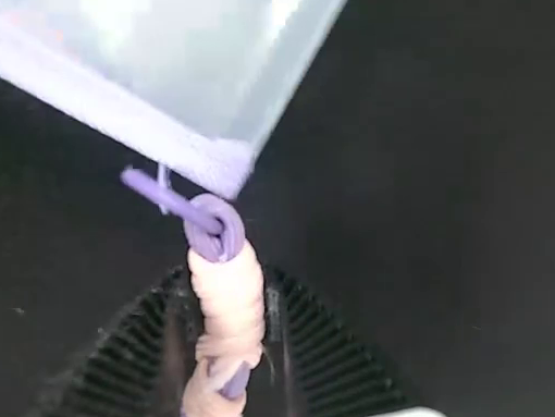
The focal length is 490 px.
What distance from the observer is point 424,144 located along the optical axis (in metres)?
0.199

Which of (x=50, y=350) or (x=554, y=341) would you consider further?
(x=554, y=341)

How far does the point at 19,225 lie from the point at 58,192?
18mm

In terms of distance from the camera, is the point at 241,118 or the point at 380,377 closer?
the point at 380,377

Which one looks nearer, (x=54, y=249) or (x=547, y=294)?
(x=54, y=249)

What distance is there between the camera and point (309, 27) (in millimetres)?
173

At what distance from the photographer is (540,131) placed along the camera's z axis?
21.0cm

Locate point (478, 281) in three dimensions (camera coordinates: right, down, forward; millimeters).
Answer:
(91, 33, 227)

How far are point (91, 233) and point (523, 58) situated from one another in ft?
0.586

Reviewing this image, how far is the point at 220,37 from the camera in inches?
6.59

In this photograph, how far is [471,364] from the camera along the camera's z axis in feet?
0.792

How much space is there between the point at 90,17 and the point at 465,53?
135mm

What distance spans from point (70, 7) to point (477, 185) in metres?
0.168

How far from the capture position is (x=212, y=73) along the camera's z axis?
0.559ft

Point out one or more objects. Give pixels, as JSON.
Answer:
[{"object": "purple cord", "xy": [233, 222]}]

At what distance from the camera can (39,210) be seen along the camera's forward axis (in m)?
0.171

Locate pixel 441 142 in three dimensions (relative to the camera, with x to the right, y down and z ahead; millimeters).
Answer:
(66, -27, 201)

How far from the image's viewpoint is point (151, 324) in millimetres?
104
